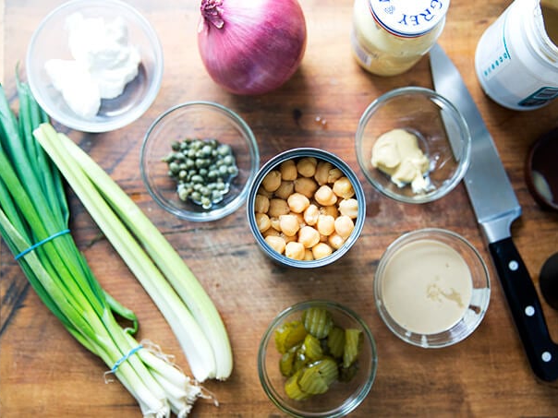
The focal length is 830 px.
Would you mind estimating how wide the glass bowl at pixel (202,130) is?

87 mm

Give your best guess for how wide the bowl of white cream at pixel (431,288) is.

87 mm

I'm curious how wide the open can of chickpeas is.

78 mm

What's the camera's distance to the glass bowl at pixel (202,130)?

609 mm

Estimate the actual length of the chef's knife.

256 mm

Is the width of the glass bowl of mustard at pixel (413,145) above 200 mm? Return a boolean.

False

In the actual world, the open can of chickpeas at pixel (306,208) is how far from the bowl of white cream at pixel (431,288)?

120 mm

